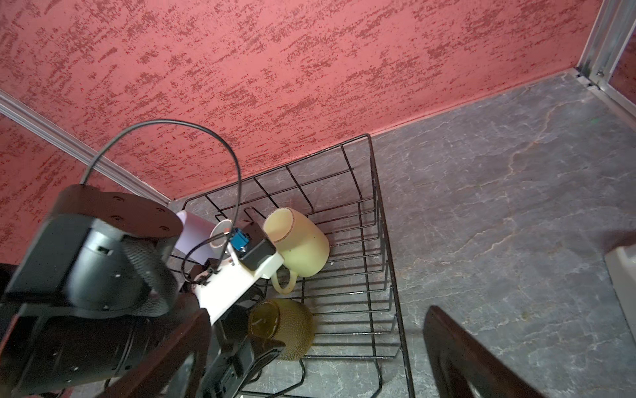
Please report the left/right offset of the dish rack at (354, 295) from the gripper.
6.3 centimeters right
Along the tool's pointing axis, how far past the tip is the dish rack?
~19.1 centimeters
Quick one: lateral offset from the jaws to the lilac tumbler?
22.2 centimeters left
How far apart are the fingertips and the yellow mug at (299, 239)?
~23.0 centimeters
Would the hand remain short of the lilac tumbler following a 20 centimeters forward move along its axis?
yes
